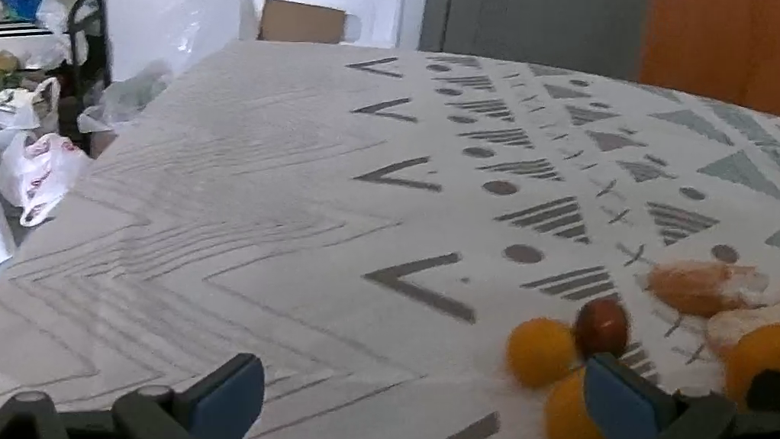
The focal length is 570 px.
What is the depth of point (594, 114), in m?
0.426
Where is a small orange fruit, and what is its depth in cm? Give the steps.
Position in the image: (540, 352)
Endpoints: (508, 361), (575, 342)
Span in pixels = √((575 − 508)² + (361 − 342)²) = 70 px
Physical span ≈ 2.6 cm
Distance = focal length × physical span ÷ span in pixels = 570 × 2.6 ÷ 70 = 21.2 cm
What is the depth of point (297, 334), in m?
0.202
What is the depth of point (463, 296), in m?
0.233
